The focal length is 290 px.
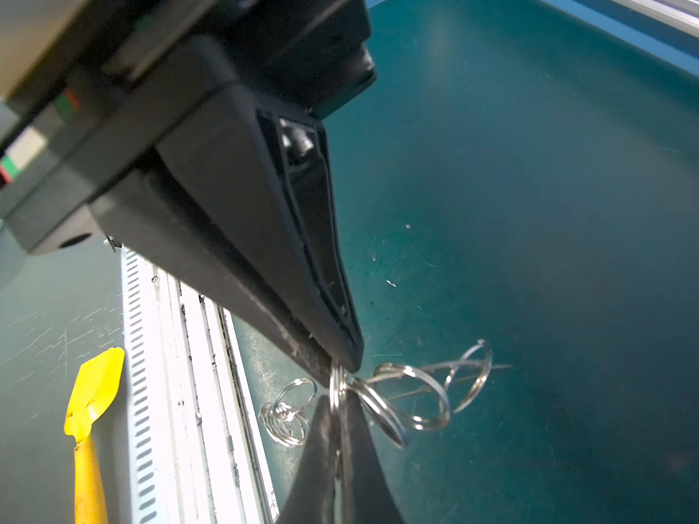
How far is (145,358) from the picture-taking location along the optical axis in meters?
0.375

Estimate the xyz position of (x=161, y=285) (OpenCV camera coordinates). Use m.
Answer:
(-0.276, 0.031, 0.416)

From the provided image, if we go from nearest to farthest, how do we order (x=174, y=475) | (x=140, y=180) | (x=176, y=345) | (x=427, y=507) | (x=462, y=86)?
1. (x=140, y=180)
2. (x=427, y=507)
3. (x=174, y=475)
4. (x=176, y=345)
5. (x=462, y=86)

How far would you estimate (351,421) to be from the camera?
81 mm

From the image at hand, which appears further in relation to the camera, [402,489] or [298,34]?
[402,489]

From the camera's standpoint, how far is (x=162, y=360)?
37.1 cm

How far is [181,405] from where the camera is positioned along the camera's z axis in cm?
34.7

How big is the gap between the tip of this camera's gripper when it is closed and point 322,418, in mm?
13

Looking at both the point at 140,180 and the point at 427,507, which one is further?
the point at 427,507

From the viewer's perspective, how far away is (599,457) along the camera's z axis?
0.281 metres

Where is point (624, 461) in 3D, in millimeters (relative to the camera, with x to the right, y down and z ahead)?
(230, 157, 278)

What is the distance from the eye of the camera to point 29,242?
0.072m

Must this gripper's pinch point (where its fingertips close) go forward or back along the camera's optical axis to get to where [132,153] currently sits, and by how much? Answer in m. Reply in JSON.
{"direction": "back", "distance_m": 0.037}

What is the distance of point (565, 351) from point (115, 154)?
382mm

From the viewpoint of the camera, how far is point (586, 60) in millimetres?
469

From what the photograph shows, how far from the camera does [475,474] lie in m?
0.287

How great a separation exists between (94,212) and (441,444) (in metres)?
0.324

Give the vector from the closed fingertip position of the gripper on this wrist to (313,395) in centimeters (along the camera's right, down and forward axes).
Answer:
(-3.3, 9.1, 23.0)

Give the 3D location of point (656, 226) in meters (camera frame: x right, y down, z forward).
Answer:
(0.342, -0.038, 0.351)

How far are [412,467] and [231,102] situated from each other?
32.7 centimetres

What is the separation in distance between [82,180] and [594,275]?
428 millimetres

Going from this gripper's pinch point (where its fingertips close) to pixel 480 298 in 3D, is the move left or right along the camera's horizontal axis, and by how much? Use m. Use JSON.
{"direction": "right", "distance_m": 0.154}

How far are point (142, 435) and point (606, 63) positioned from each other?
80.2cm

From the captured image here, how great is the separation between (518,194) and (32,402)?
68.5 centimetres

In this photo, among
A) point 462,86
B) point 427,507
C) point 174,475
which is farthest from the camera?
point 462,86

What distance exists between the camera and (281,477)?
1.008 ft
